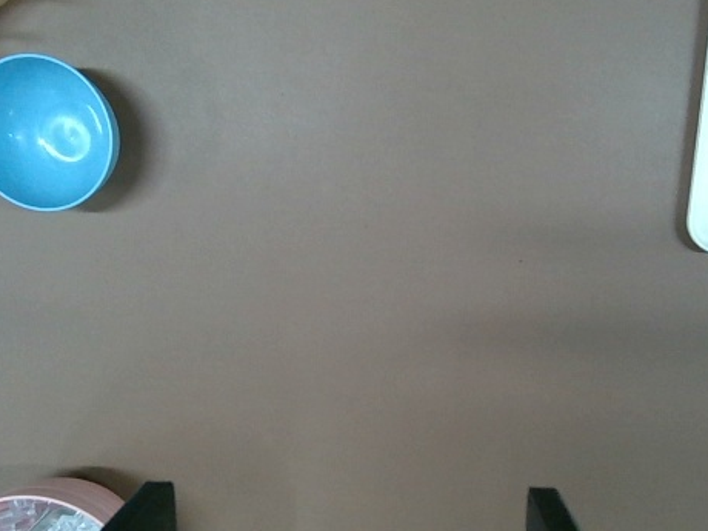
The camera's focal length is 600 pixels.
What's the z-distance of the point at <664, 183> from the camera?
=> Depth: 22.2 inches.
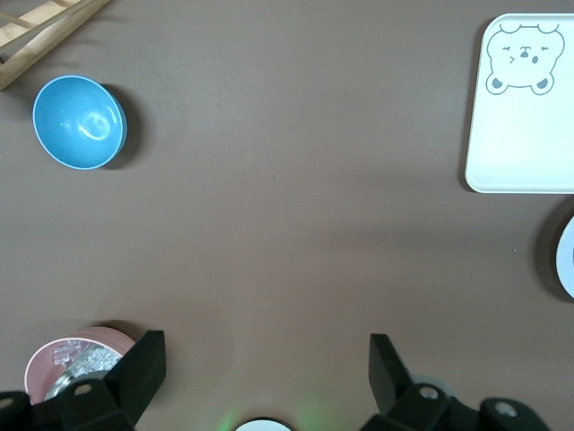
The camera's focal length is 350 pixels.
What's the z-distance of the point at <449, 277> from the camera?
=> Depth: 24.2 inches.
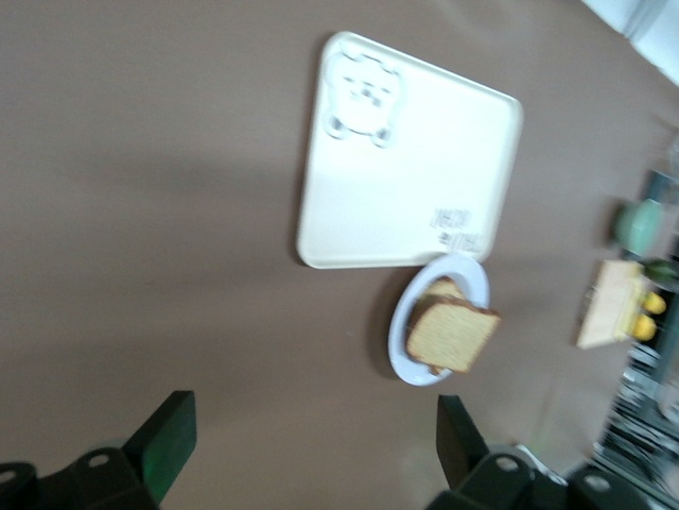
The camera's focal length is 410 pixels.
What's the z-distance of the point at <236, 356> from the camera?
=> Depth: 18.9 inches.
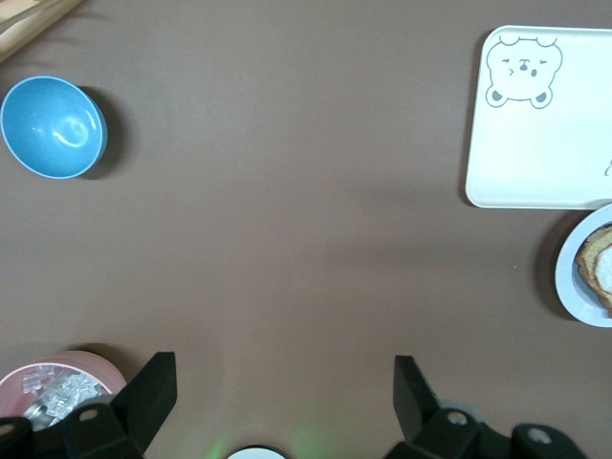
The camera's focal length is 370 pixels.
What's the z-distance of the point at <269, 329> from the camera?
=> Depth: 25.0 inches.
